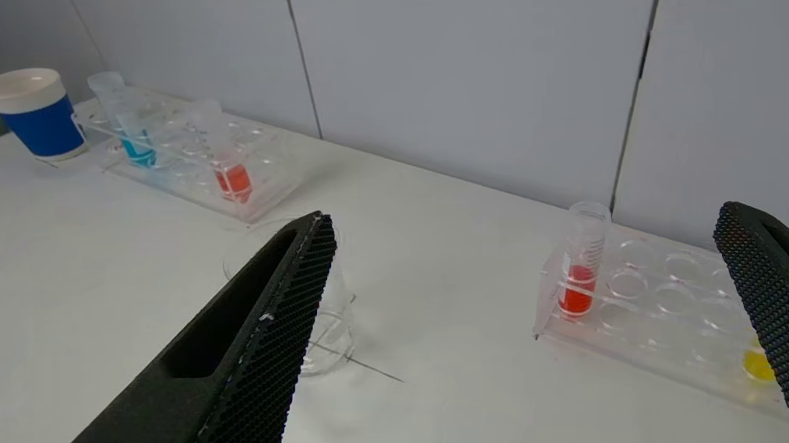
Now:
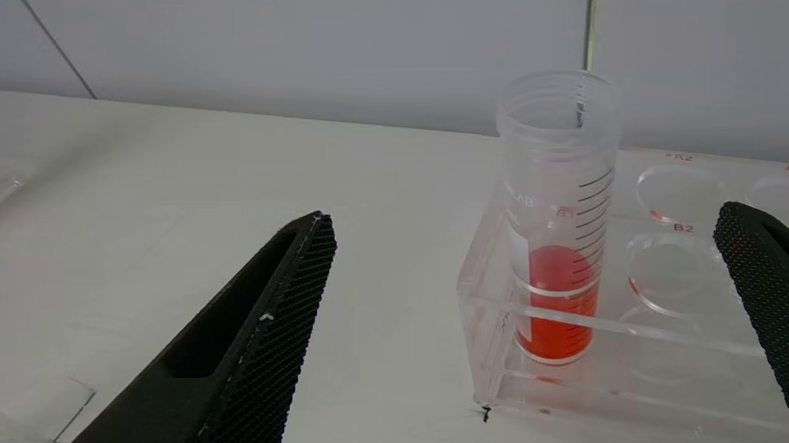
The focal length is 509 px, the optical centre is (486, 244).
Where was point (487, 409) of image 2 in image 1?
[537, 335]
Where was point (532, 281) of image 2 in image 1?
[570, 275]
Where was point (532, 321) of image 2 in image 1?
[566, 292]
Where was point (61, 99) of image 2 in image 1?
[305, 134]
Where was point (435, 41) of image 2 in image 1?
[538, 149]
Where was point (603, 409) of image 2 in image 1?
[591, 342]
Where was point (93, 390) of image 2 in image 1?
[356, 294]
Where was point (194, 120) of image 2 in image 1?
[387, 163]
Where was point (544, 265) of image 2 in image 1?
[576, 267]
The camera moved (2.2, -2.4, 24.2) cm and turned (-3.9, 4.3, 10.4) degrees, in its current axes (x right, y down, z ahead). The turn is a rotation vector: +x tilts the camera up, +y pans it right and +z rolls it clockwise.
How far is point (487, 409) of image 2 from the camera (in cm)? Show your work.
In image 1: (537, 335)
Lens distortion: small
Without the rotation = (537, 335) rotated by (3.9, -4.3, -10.4) degrees = (511, 292)
Parallax in y = 292 - 409 = -117 px
Pixels from centre = 292 - 244 = 48 px
Depth = (focal length * move down - pixels from centre * move ahead) / parallax = (509 * (-2.4) - 48 * 24.2) / (-117) = (-1221.6 - 1161.6) / (-117) = -2383.2 / (-117) = 20.4 cm
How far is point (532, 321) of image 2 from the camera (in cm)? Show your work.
In image 1: (566, 292)
Lens distortion: small
Without the rotation = (566, 292) rotated by (3.9, -4.3, -10.4) degrees = (531, 246)
Parallax in y = 246 - 321 = -75 px
Pixels from centre = 246 - 244 = 2 px
Depth = (focal length * move down - pixels from centre * move ahead) / parallax = (509 * (-2.4) - 2 * 24.2) / (-75) = (-1221.6 - 48.4) / (-75) = -1270 / (-75) = 16.9 cm
